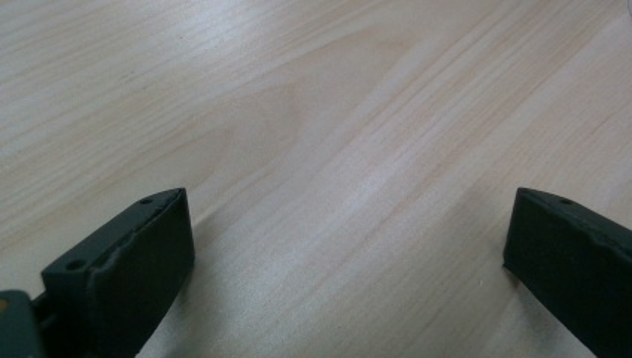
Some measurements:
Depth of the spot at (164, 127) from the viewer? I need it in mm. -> 119 mm, roughly.
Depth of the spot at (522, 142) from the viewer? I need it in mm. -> 118 mm, roughly.
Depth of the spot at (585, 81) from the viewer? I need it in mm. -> 131 mm, roughly.
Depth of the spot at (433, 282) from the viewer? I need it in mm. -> 96 mm, roughly.
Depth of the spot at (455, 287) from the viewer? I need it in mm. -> 95 mm, roughly.
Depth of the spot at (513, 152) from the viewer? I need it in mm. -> 116 mm, roughly.
